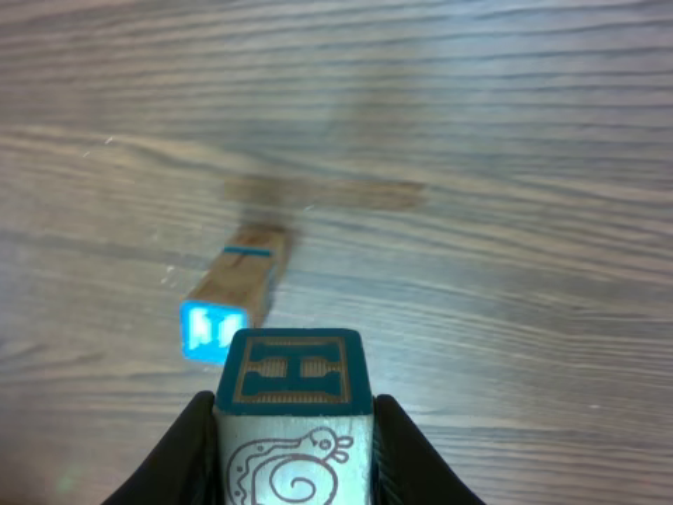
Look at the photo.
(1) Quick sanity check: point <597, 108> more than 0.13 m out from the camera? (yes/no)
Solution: Yes
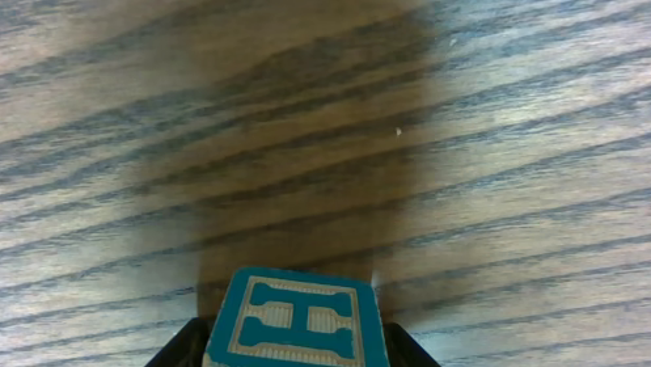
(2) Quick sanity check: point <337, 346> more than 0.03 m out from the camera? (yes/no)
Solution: Yes
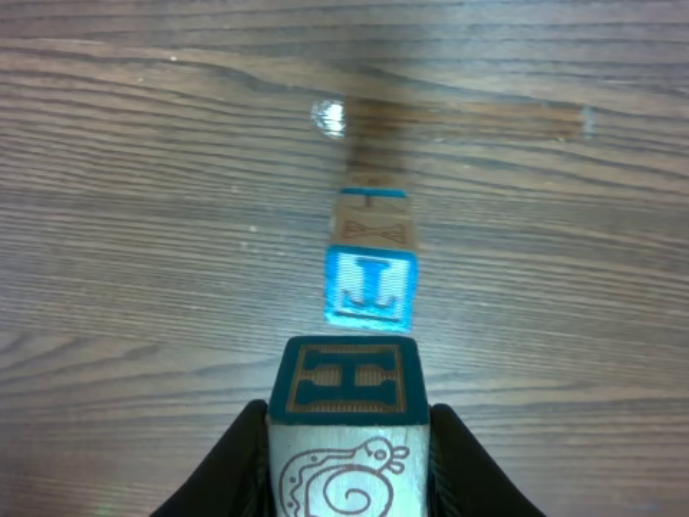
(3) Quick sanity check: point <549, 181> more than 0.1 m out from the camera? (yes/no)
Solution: Yes
